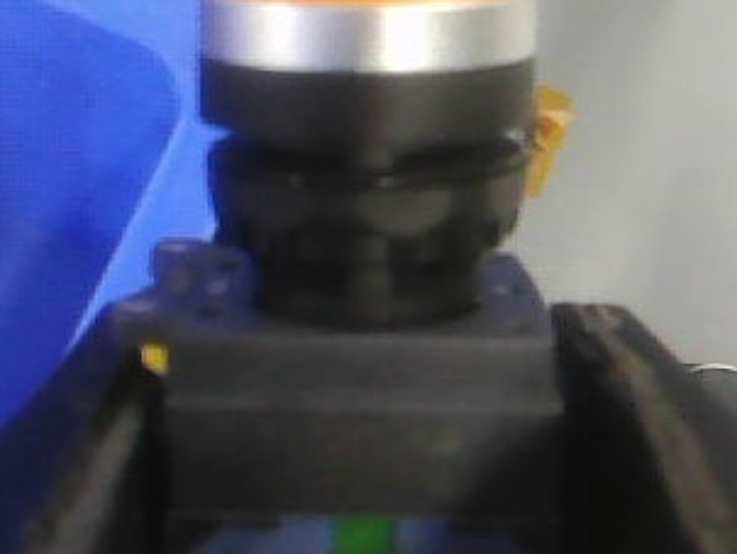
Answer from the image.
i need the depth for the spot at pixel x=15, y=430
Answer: Maybe 9.2 centimeters.
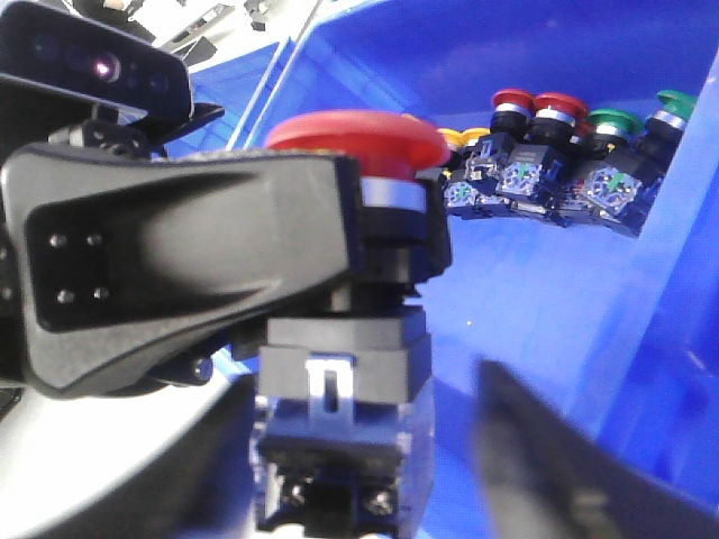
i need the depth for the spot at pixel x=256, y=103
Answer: Maybe 58.8 centimeters.
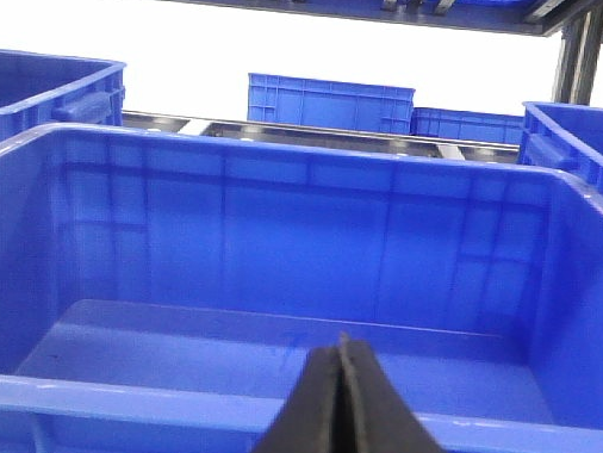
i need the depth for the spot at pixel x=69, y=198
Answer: Maybe 49.3 centimeters.
